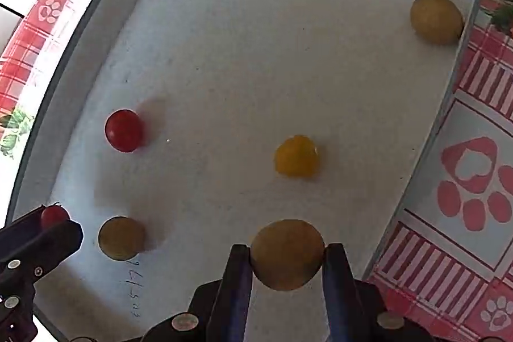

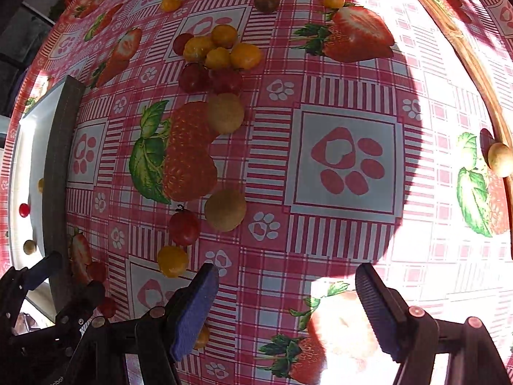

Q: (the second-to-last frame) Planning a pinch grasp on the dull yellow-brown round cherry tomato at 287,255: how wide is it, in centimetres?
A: 2.4 cm wide.
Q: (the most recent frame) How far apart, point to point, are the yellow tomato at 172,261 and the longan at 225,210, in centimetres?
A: Approximately 5.2 cm.
